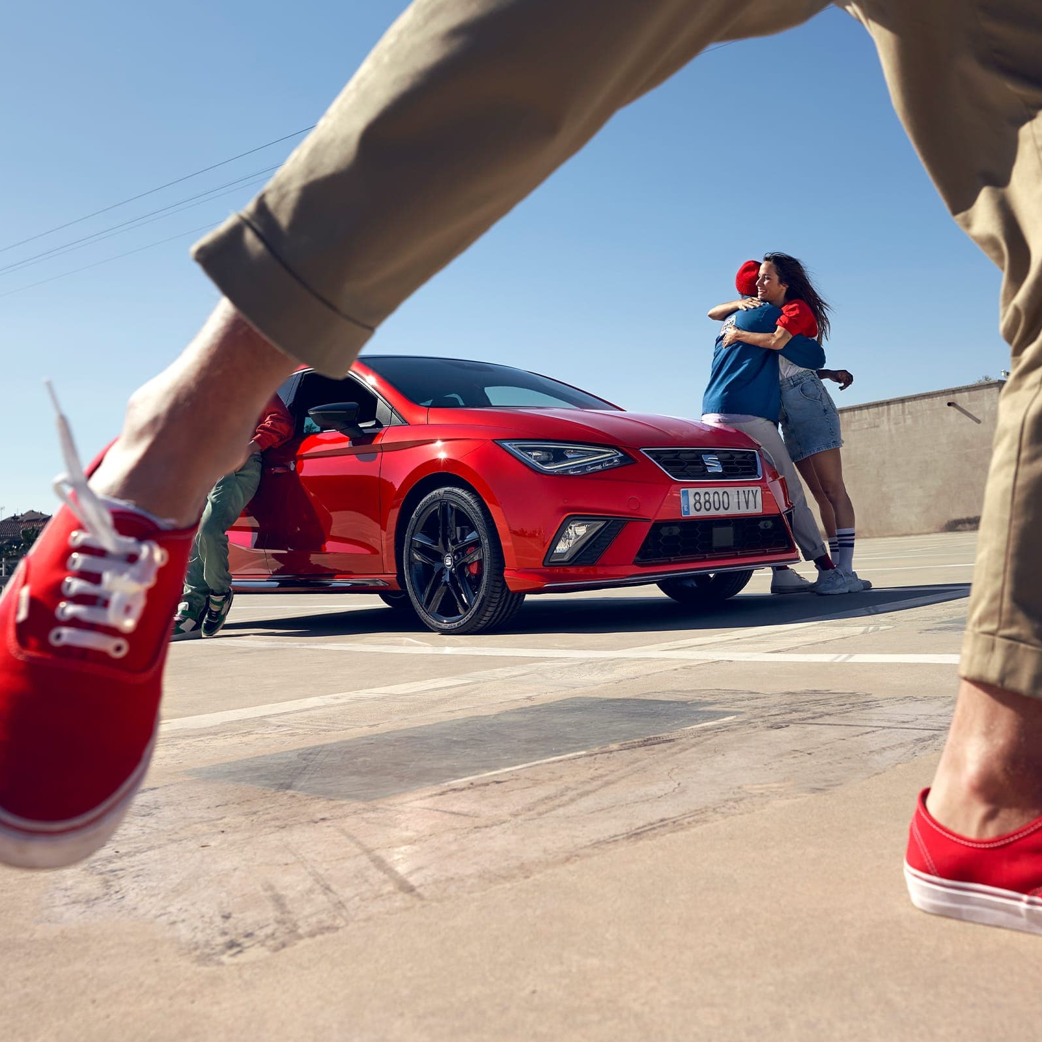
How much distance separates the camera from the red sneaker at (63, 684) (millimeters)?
777 millimeters
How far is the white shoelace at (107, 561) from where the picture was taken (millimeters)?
797 millimeters
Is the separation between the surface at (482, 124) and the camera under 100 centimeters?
yes
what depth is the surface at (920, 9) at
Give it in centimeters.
89.5 centimeters
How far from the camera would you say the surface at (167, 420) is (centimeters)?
81.1 centimeters
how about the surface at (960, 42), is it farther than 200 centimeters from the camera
no
